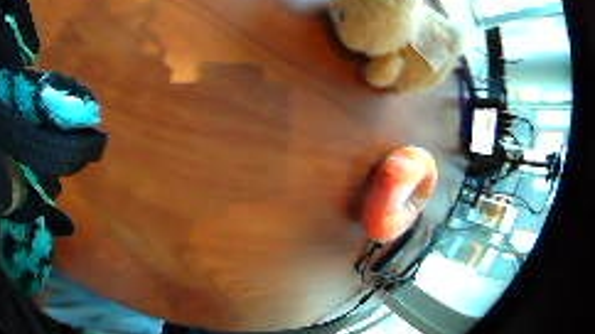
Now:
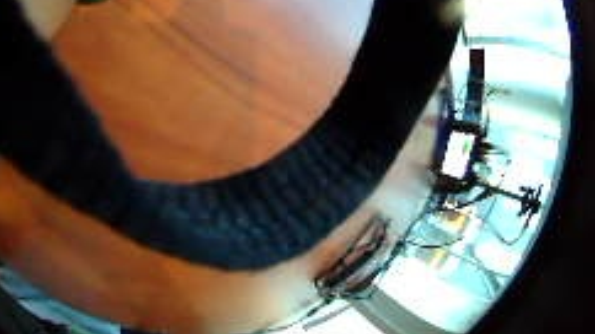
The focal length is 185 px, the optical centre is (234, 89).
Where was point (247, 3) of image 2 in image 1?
[277, 14]
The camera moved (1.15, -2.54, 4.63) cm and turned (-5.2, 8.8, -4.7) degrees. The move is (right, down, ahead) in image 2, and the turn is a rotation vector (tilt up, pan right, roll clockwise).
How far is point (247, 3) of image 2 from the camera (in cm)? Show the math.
Same point in image 1: (277, 14)
Lens distortion: small
Corrected for the turn = (277, 14) rotated by (5.2, -8.8, 4.7) degrees = (256, -1)
Disparity in x = 256 − 247 = 9 px, too small to triangulate
Estimated depth ≈ 9.1 cm
